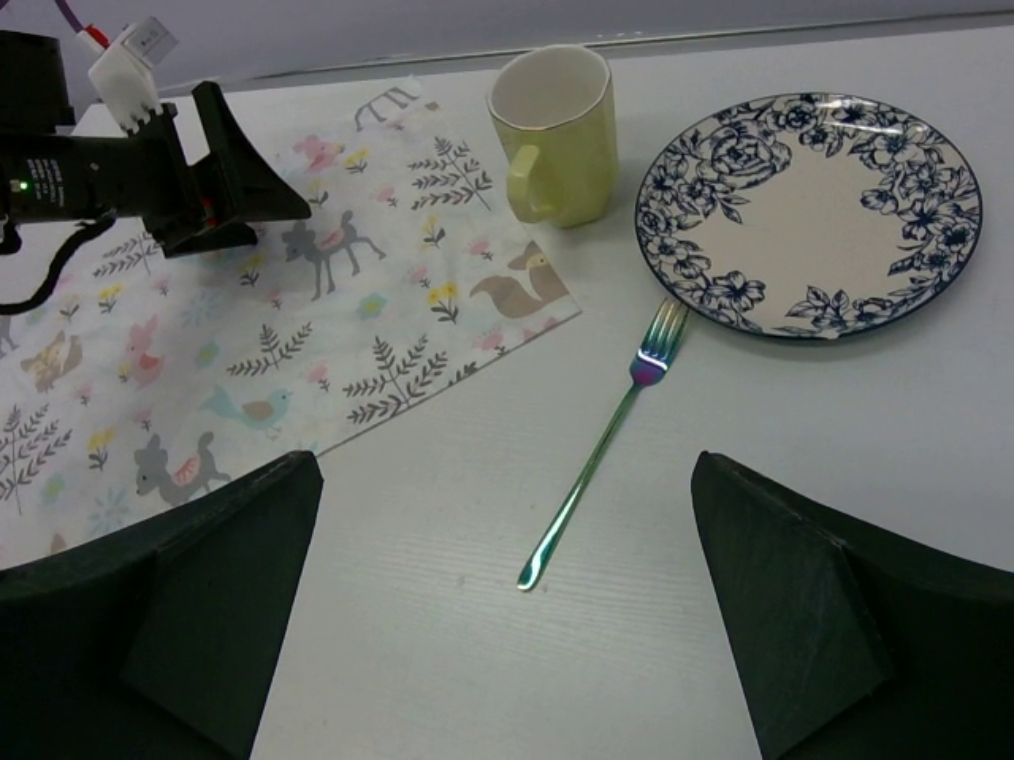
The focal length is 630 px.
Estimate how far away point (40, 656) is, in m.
0.062
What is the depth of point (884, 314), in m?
0.368
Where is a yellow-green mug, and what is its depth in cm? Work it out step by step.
Location: (550, 95)
Endpoints: (546, 47), (562, 227)
Apparent span = sqrt((562 - 546)**2 + (227 - 47)**2) = 181 px
True span ~ 12.3 cm
Distance from the camera = focal length * true span / apparent span = 630 * 12.3 / 181 = 42.8 cm
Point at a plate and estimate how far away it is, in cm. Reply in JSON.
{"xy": [804, 214], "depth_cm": 42.9}
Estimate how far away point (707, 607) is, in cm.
33.9
